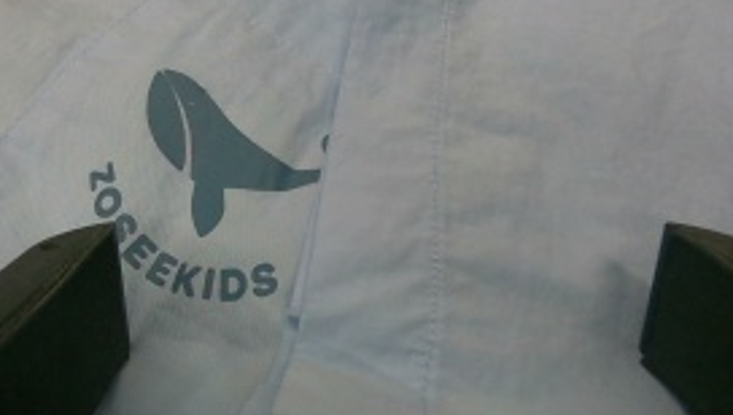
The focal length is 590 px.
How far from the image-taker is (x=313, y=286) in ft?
1.125

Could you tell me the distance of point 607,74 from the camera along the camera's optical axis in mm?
413

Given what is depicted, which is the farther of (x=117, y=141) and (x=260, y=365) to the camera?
(x=117, y=141)

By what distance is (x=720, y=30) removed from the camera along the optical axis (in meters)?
0.430

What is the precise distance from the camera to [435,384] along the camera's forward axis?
0.323 m

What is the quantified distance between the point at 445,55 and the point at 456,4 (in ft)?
0.157

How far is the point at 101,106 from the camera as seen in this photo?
0.394 meters

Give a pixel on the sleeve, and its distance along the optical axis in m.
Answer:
[491, 198], 0.371 m

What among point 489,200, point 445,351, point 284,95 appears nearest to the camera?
point 445,351

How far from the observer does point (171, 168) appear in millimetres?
381

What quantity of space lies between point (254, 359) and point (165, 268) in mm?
82

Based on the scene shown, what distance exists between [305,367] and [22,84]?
28.8cm

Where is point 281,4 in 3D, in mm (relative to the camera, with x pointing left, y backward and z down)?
(65, -442, -155)

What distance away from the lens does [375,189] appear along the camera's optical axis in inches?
14.56

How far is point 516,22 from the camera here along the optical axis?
1.409 ft

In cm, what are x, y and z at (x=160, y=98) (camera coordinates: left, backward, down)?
(14.3, -39.8, -7.6)

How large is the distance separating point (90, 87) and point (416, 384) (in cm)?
29.7

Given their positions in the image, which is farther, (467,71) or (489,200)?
(467,71)
